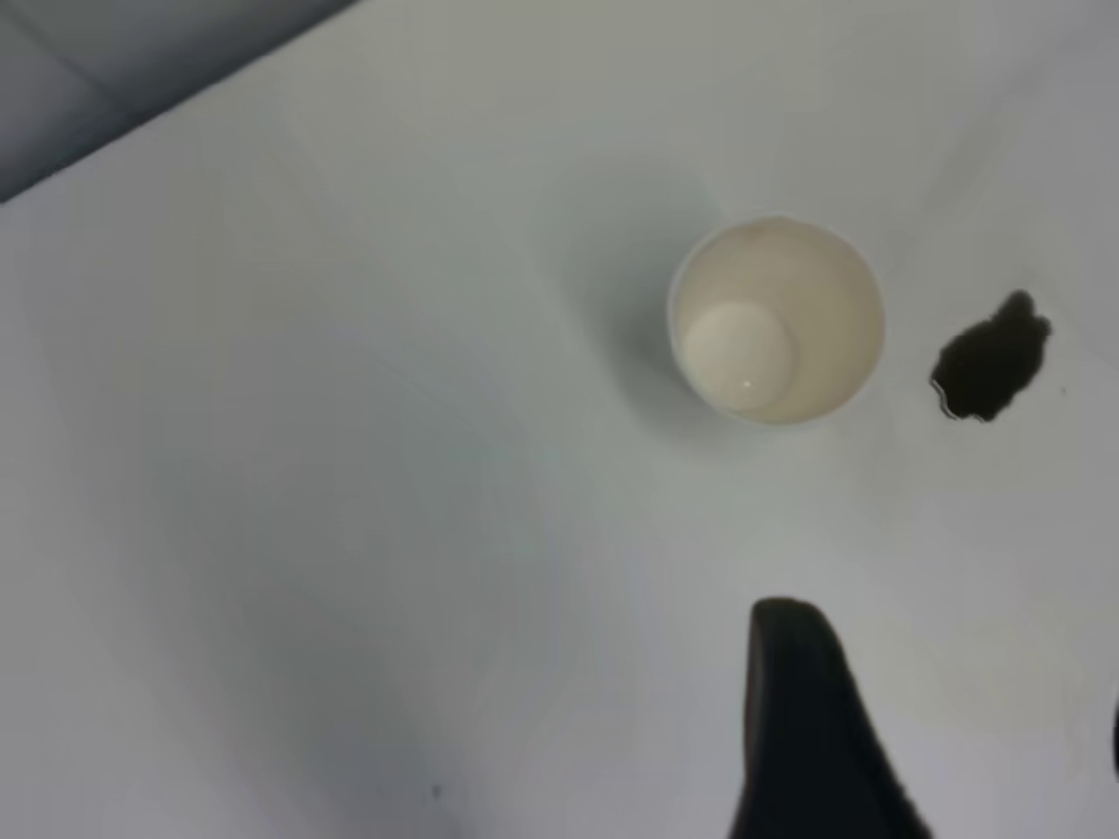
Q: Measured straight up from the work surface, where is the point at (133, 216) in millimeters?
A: 0 mm
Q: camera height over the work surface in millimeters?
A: 543 mm
